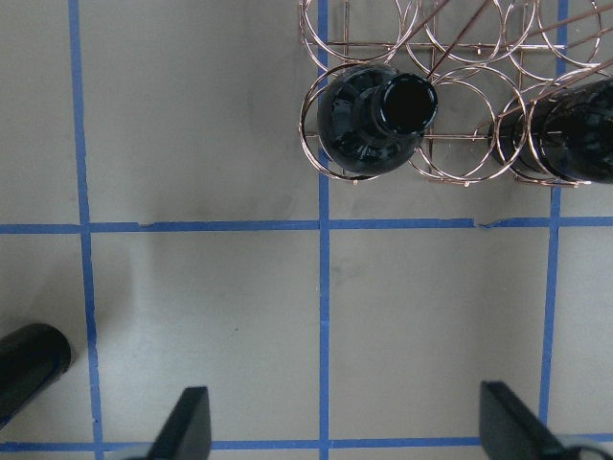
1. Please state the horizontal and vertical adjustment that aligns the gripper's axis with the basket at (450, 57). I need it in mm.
Go 126 mm right and 201 mm up.
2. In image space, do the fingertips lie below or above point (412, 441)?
In the image, the fingertips are above point (412, 441).
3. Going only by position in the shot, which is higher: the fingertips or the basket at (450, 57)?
The basket at (450, 57) is higher in the shot.
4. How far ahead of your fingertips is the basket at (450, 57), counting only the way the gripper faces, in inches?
The basket at (450, 57) is 11.5 in ahead.
